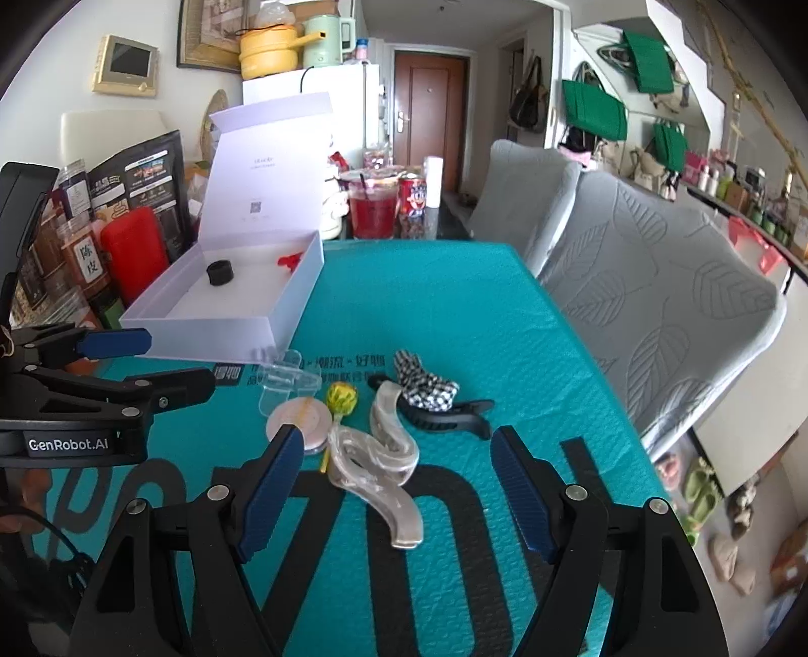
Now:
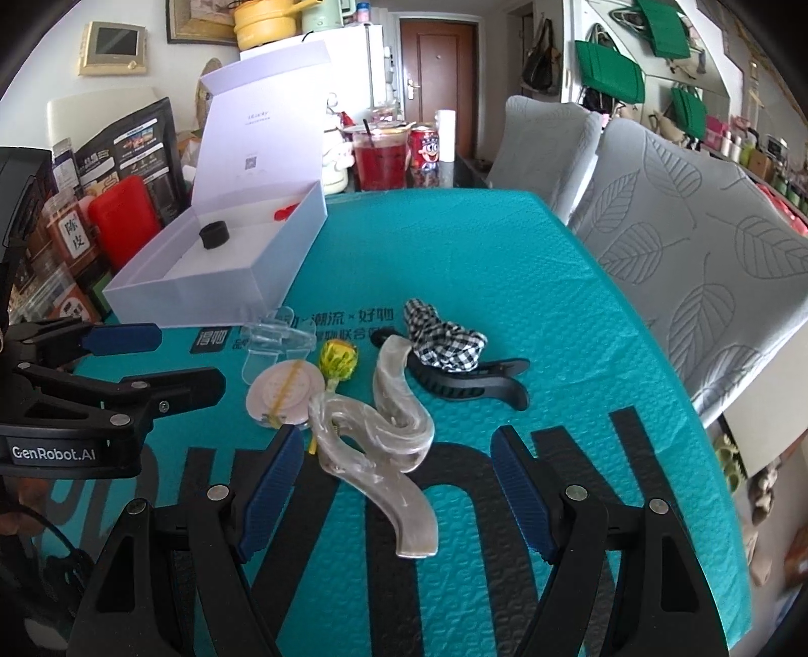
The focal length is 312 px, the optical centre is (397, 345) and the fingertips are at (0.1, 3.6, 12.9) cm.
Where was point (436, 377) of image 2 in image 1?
[419, 414]
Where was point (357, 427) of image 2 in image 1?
[360, 451]
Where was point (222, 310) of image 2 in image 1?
[237, 350]
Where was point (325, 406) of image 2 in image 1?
[339, 436]
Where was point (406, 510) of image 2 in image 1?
[400, 510]
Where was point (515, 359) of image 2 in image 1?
[482, 400]
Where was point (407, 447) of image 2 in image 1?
[399, 465]
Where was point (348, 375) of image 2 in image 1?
[350, 411]
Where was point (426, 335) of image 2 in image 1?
[413, 383]
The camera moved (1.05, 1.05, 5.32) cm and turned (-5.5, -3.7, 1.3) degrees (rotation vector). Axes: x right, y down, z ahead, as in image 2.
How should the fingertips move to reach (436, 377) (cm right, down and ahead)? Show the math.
Same point in image 1: (419, 414)
Lens distortion: small
Without the rotation = (419, 414) rotated by (5.5, 3.7, -1.3) degrees = (440, 383)
Disparity in y = 383 - 377 = 6 px, too small to triangulate
Depth ~ 17.8 cm
Right of the camera = (x - centre x) * depth / focal length = (436 - 397) * 17.8 / 312 = 2.2 cm
Down from the camera = (y - centre y) * depth / focal length = (377 - 345) * 17.8 / 312 = 1.8 cm
From the fingertips = (right, down, depth) - fingertips = (2.2, 1.8, 17.8) - (0.1, 3.6, 12.9) = (2.1, -1.8, 4.9) cm
Between the fingers? no
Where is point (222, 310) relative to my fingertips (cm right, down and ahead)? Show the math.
Same point in image 1: (237, 350)
Lens distortion: too large to triangulate
Depth ~ 24.0 cm
Right of the camera ~ -15.2 cm
Down from the camera ~ -3.0 cm
From the fingertips = (right, down, depth) - fingertips = (-15.2, -3.0, 24.0) - (0.1, 3.6, 12.9) = (-15.3, -6.6, 11.1) cm
Between the fingers? no
